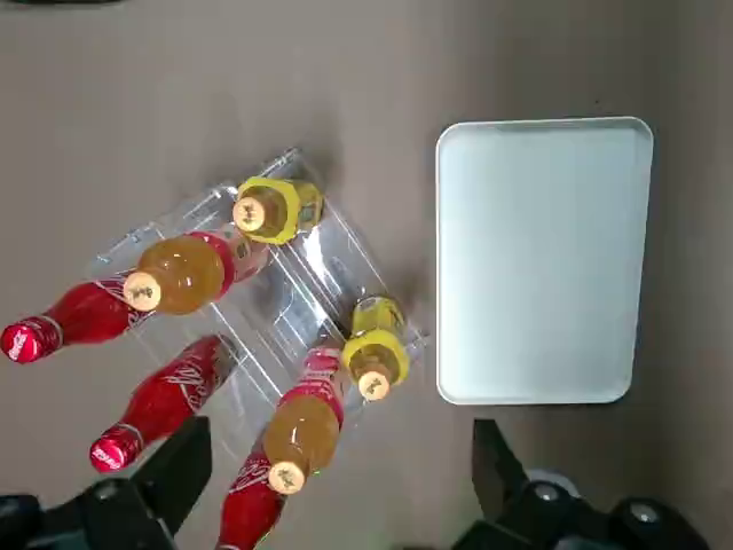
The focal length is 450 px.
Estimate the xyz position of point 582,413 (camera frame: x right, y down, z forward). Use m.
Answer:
(0.305, 0.188, 0.630)

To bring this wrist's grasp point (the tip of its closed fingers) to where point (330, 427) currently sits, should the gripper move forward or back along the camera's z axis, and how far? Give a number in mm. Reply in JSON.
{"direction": "forward", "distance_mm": 238}

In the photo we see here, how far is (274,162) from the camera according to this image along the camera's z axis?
58.1cm

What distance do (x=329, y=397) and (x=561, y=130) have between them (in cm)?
43.1

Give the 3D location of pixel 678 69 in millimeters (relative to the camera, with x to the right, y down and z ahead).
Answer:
(375, -257, 533)

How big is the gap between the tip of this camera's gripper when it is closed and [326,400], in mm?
272

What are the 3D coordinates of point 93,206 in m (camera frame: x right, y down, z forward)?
(-0.381, -0.103, 0.610)

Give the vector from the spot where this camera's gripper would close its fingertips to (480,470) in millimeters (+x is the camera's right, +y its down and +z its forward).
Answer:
(41, 4, -28)

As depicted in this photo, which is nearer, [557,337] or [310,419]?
[310,419]

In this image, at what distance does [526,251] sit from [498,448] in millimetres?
510

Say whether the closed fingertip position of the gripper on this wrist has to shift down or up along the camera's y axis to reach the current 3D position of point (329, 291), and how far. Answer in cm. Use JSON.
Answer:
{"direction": "up", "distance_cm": 3.7}

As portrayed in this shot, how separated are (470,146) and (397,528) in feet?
1.888

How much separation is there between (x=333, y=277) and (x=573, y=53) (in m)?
0.411

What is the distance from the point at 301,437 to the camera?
37.9cm

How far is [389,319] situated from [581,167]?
0.312 meters

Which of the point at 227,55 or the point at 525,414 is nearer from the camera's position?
the point at 227,55

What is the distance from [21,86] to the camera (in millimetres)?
582

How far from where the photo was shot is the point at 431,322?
24.25 inches

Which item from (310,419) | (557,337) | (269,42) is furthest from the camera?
(557,337)

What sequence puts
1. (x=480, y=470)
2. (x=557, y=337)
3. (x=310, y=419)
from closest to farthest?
1. (x=480, y=470)
2. (x=310, y=419)
3. (x=557, y=337)

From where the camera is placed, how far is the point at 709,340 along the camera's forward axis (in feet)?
1.963

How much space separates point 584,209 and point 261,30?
469 mm

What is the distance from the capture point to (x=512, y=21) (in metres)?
0.534

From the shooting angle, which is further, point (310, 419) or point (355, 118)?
point (355, 118)

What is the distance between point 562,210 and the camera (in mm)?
574

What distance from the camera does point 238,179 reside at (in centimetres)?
59.0

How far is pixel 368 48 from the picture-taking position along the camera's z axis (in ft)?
1.803
